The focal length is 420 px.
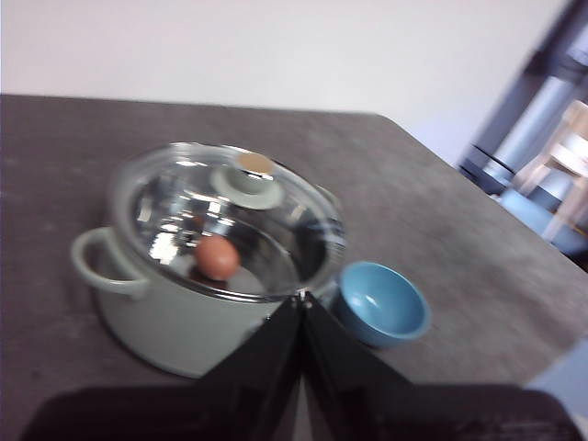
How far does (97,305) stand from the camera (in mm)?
451

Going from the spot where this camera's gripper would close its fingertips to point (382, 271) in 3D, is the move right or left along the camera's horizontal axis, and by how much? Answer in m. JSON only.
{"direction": "right", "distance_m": 0.112}

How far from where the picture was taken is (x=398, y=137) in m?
1.200

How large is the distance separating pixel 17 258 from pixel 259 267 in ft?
0.884

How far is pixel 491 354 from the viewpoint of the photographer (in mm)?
594

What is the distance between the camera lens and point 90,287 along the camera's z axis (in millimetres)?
466

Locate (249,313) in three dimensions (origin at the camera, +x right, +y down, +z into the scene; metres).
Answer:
(-0.043, 0.078, 0.349)

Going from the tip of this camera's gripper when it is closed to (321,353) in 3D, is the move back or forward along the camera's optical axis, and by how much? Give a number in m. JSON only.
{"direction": "back", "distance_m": 0.042}

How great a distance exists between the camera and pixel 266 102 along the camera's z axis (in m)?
1.052

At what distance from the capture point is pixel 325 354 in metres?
0.090

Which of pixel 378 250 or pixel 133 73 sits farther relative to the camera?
pixel 133 73

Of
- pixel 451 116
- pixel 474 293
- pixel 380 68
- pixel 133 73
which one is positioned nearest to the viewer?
pixel 474 293

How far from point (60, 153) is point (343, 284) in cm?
46.3

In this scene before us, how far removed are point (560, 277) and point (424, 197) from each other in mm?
308

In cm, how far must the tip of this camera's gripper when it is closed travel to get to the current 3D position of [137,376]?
33.9

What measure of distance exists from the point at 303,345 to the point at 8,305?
0.427 meters

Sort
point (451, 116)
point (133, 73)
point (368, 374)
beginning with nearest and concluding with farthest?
1. point (368, 374)
2. point (133, 73)
3. point (451, 116)

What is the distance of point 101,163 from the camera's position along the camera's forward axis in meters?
0.642

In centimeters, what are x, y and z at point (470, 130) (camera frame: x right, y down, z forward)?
(71.7, -38.5, 176.7)

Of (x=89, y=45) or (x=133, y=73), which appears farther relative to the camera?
(x=133, y=73)

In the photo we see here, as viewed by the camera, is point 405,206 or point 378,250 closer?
point 378,250

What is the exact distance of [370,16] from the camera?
1.049m

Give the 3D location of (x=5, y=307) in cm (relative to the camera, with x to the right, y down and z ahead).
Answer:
(-29.3, 8.6, 41.5)

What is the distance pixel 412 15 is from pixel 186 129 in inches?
28.16

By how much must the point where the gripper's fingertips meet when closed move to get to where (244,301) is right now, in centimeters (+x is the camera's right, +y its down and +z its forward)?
(-4.6, 3.9, 20.8)

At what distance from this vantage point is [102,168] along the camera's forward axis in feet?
2.076

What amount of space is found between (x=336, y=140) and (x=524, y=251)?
481 millimetres
